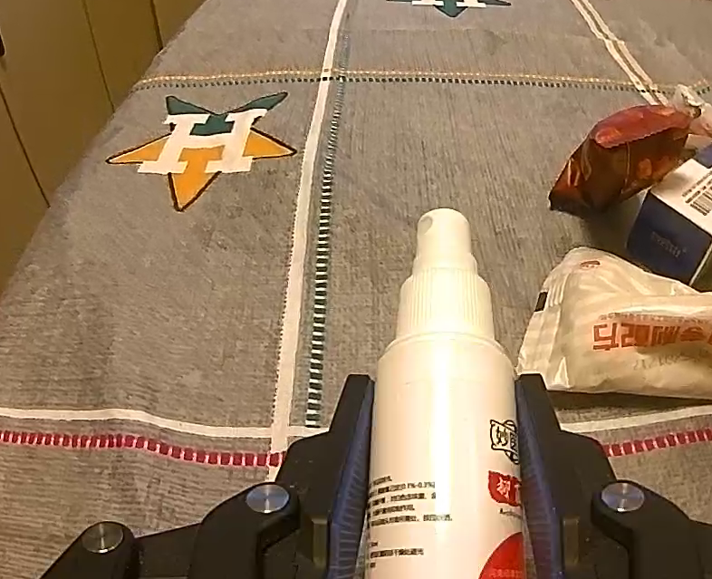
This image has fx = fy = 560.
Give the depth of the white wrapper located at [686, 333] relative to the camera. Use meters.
Around 0.161 m.

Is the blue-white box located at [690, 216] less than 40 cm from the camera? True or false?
True

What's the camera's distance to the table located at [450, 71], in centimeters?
The table located at [450, 71] sits about 33.3 cm away.

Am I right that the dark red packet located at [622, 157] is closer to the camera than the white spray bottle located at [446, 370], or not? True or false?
False

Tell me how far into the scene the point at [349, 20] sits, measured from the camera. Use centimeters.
39.3 cm, roughly.

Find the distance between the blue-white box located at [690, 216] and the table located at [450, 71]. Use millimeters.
Around 198 mm, point to point.

